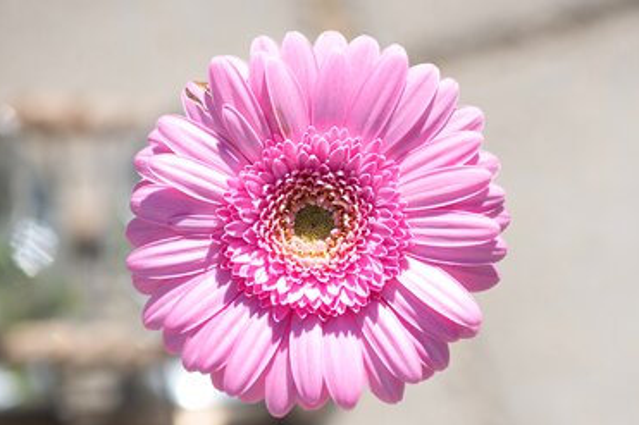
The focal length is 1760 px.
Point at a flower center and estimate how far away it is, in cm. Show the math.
Pixel: (316, 224)
Edge pixels: (243, 289), (388, 159)
Apparent size = √((388 - 243)² + (289 - 159)²) = 195 px
Actual size ≈ 5.1 cm
Depth = focal length · actual size / apparent size = 1760 · 5.1 / 195 = 46.0 cm
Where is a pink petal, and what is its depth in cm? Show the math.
Pixel: (462, 253)
Edge pixels: (409, 253), (505, 252)
Apparent size = √((505 - 409)² + (253 - 252)²) = 96 px
Actual size ≈ 2.5 cm
Depth = focal length · actual size / apparent size = 1760 · 2.5 / 96 = 45.8 cm
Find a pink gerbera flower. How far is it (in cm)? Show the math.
Pixel: (317, 222)
Edge pixels: (186, 367), (448, 81)
Apparent size = √((448 - 186)² + (367 - 81)²) = 388 px
Actual size ≈ 9.9 cm
Depth = focal length · actual size / apparent size = 1760 · 9.9 / 388 = 44.9 cm
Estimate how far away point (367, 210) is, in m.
0.463
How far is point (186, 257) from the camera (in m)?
0.451
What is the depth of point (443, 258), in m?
0.453
